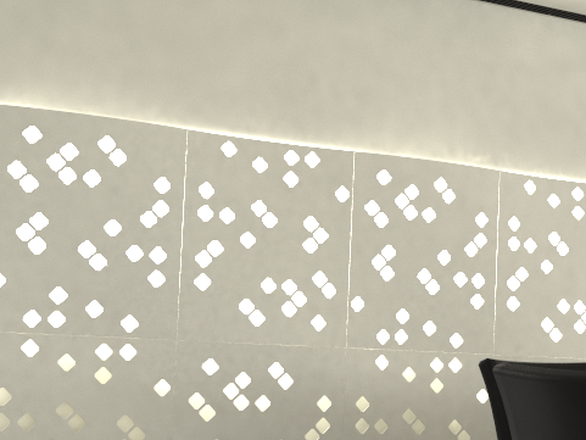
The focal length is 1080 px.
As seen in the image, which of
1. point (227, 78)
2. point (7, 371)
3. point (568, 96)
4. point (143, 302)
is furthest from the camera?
point (568, 96)

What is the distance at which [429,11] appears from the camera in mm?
3872

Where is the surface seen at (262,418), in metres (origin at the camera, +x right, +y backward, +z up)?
(-0.10, -3.38, -0.63)

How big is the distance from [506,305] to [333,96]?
0.96 m

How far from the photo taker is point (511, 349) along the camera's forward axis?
3840 mm

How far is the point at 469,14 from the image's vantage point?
395 centimetres

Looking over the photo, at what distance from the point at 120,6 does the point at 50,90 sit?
0.35m

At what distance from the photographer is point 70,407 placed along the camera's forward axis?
3170mm

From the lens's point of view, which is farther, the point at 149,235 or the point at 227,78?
the point at 227,78

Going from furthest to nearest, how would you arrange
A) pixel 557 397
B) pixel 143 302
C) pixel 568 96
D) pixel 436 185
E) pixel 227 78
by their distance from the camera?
pixel 568 96
pixel 436 185
pixel 227 78
pixel 143 302
pixel 557 397

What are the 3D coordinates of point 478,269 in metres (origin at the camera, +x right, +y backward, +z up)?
(0.65, -3.81, -0.18)

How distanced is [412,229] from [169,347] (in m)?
0.96

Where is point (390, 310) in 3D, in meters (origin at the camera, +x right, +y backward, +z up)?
(0.33, -3.65, -0.30)

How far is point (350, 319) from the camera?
356 centimetres

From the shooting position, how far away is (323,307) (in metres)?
3.51

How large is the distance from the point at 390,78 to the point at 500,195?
574 mm

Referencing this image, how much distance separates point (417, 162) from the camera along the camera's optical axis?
3701 millimetres

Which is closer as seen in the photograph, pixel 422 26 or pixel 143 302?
pixel 143 302

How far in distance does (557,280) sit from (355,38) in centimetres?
115

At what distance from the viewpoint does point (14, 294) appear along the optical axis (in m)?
3.07

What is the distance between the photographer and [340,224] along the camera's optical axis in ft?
11.7

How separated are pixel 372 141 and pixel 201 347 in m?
0.96

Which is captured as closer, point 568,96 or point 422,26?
point 422,26
